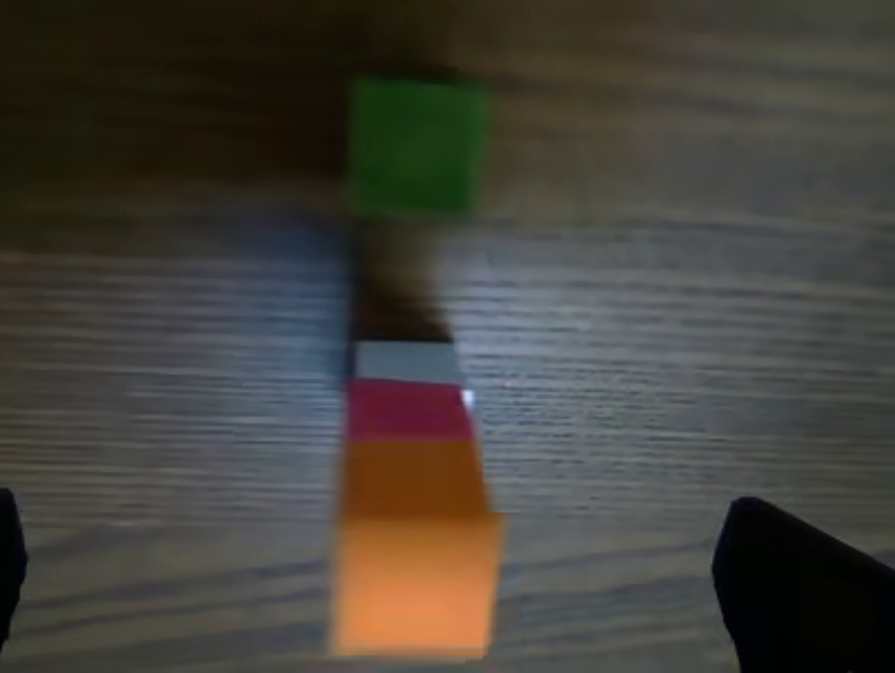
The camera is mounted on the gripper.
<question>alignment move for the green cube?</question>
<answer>Right 0.3 inches, up 1.3 inches.</answer>
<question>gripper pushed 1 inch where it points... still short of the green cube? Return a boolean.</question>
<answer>True</answer>
